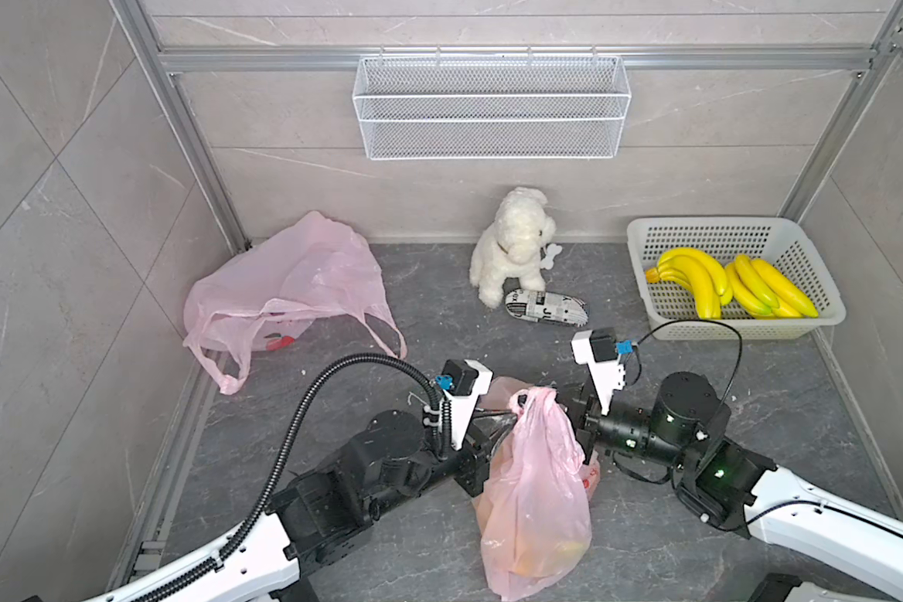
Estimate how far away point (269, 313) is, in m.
0.971
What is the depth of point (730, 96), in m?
1.009
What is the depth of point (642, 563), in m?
0.818
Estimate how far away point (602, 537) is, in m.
0.844
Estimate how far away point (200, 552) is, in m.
0.489
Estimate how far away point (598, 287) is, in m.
1.153
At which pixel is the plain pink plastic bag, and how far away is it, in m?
(264, 292), 1.025 m
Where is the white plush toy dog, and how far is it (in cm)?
(512, 246), 99.4 cm
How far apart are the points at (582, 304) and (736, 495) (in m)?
0.552
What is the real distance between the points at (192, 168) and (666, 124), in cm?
90.6
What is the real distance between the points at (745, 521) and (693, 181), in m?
0.766
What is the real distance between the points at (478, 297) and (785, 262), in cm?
62.2
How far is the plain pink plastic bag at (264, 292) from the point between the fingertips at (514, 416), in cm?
56.7
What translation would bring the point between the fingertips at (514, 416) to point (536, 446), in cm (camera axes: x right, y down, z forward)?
2.4, 2.7, -3.4
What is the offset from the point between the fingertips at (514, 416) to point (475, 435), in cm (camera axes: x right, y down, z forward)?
-4.8, 0.3, -7.8
